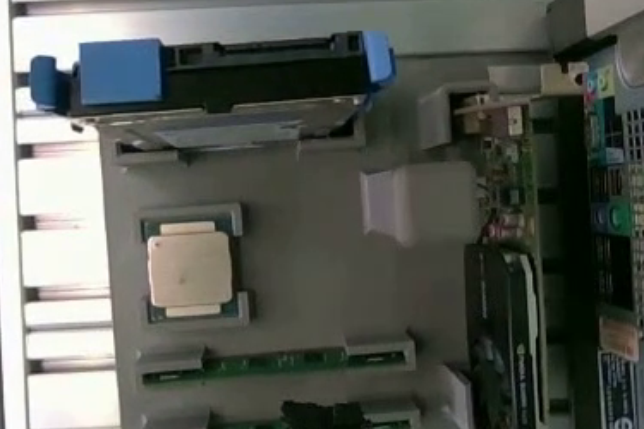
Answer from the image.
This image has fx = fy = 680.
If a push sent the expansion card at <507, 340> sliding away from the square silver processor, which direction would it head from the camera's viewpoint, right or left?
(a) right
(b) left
a
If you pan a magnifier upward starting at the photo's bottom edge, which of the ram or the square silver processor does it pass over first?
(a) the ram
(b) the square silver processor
a
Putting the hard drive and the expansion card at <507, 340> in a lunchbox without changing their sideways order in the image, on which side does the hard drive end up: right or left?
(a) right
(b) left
b
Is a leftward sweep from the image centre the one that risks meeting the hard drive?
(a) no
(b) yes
b
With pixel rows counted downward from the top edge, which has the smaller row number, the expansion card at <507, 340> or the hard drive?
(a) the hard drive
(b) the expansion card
a
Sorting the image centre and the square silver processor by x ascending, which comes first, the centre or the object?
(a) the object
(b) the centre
a
